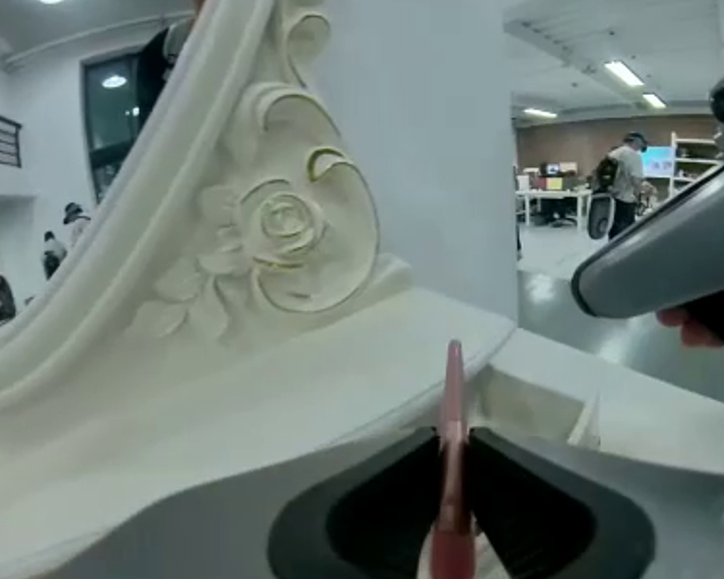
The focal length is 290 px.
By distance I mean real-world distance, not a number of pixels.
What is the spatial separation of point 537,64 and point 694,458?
14.587ft

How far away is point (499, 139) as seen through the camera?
0.394 metres

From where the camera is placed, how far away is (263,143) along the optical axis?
21.3 cm

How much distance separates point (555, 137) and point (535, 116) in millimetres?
509

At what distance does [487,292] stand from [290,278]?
334mm

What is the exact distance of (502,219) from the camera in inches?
17.20

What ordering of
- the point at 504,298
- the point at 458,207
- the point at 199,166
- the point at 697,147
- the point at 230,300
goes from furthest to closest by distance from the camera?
the point at 697,147, the point at 504,298, the point at 458,207, the point at 230,300, the point at 199,166

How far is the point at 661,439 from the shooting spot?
0.139m

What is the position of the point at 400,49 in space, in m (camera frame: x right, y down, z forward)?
(0.028, -0.285, 0.288)

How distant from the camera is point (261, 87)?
0.641 ft

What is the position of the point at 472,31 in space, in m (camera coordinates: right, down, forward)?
(0.135, -0.383, 0.322)

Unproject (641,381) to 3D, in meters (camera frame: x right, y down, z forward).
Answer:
(0.271, 0.098, 0.197)

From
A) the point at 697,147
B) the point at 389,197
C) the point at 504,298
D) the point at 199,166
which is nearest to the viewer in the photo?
the point at 199,166

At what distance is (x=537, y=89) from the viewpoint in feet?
11.052

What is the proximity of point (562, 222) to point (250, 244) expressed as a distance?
16.787 ft

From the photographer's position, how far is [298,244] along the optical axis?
0.727 ft

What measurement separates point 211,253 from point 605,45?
4.430 m

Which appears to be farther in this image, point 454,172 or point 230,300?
point 454,172

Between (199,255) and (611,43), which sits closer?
(199,255)

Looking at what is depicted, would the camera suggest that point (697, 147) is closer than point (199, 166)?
No

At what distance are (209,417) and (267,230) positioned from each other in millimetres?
131

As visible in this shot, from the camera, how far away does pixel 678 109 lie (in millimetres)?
2353

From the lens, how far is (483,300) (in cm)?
45.0
